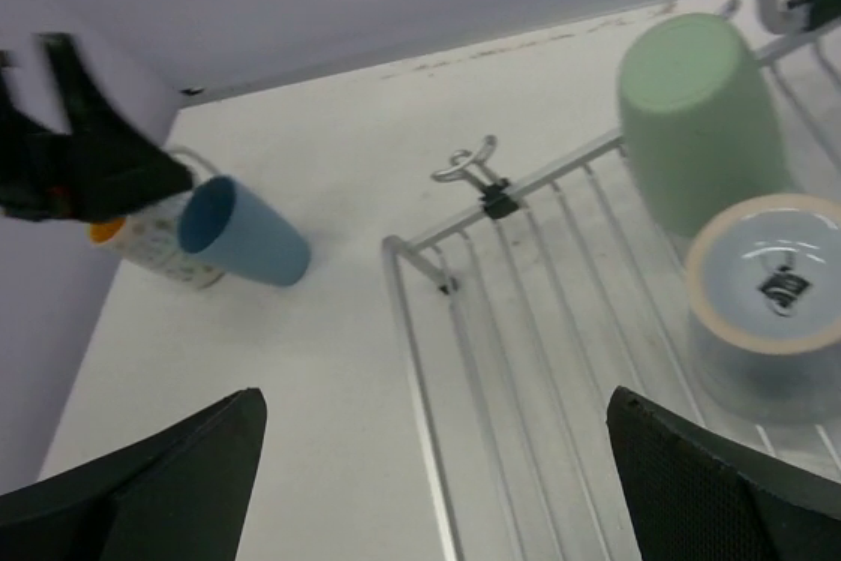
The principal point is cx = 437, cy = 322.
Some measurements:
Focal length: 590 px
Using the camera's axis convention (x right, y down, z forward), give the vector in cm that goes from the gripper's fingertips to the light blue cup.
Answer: (-16.7, -9.4, 33.3)
